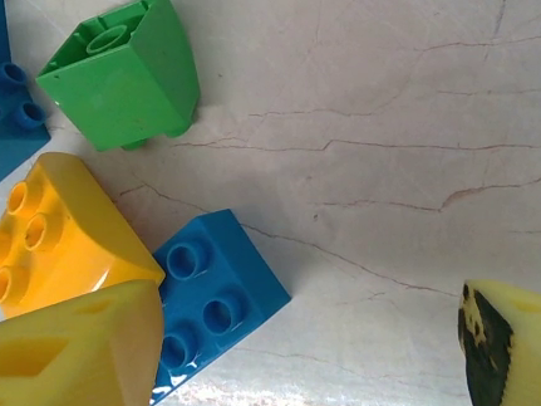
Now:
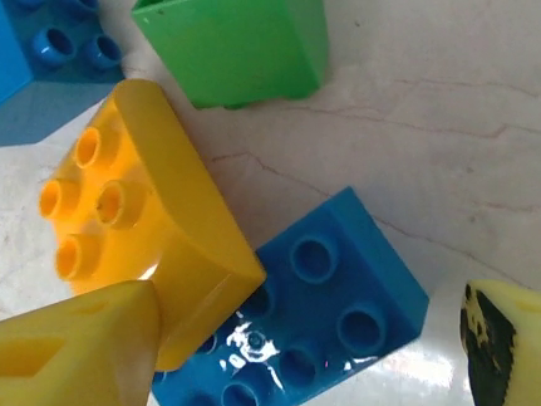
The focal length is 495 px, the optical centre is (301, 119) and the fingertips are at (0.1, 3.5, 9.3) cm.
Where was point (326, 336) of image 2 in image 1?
[197, 323]
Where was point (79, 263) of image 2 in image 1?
[10, 287]
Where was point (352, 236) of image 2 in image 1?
[214, 242]
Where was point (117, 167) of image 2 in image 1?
[41, 207]
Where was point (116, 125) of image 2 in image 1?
[40, 177]
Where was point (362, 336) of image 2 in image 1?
[221, 320]
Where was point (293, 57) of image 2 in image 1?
[162, 103]
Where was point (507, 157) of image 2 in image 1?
[335, 165]
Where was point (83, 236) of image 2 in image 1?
[14, 267]
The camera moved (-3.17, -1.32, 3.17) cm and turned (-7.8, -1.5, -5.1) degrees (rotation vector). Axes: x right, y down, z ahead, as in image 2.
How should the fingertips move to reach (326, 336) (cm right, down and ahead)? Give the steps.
Match in image 1: (197, 323)
Lens distortion: small
Without the rotation = (197, 323) rotated by (7.8, 1.5, 5.1) degrees = (201, 238)
Shift in x = 201 - 326 = -125 px
Pixels from centre = 201 - 301 = -100 px
Depth = (focal length * move right - pixels from centre * move ahead) / shift = (495 * (-3.17) - (-100) * 3.17) / (-125) = (-1569.15 - (-317)) / (-125) = -1252.15 / (-125) = 10.0 cm
Right of the camera = (x - centre x) * depth / focal length = (326 - 301) * 10.0 / 495 = 0.5 cm
Down from the camera = (y - centre y) * depth / focal length = (336 - 119) * 10.0 / 495 = 4.4 cm
From the fingertips = (right, down, depth) - fingertips = (0.5, 4.4, 10.0) - (0.1, 3.5, 9.3) = (0.4, 0.9, 0.7) cm
Between the fingers? maybe
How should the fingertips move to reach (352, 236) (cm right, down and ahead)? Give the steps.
Match in image 1: (214, 242)
Lens distortion: small
Without the rotation = (214, 242) rotated by (7.8, 1.5, 5.1) degrees = (222, 165)
Shift in x = 222 - 352 = -130 px
Pixels from centre = 222 - 301 = -79 px
Depth = (focal length * move right - pixels from centre * move ahead) / shift = (495 * (-3.17) - (-79) * 3.17) / (-130) = (-1569.15 - (-250.43)) / (-130) = -1318.72 / (-130) = 10.1 cm
Right of the camera = (x - centre x) * depth / focal length = (352 - 301) * 10.1 / 495 = 1.0 cm
Down from the camera = (y - centre y) * depth / focal length = (236 - 119) * 10.1 / 495 = 2.4 cm
From the fingertips = (right, down, depth) - fingertips = (1.0, 2.4, 10.1) - (0.1, 3.5, 9.3) = (0.9, -1.1, 0.8) cm
Between the fingers? maybe
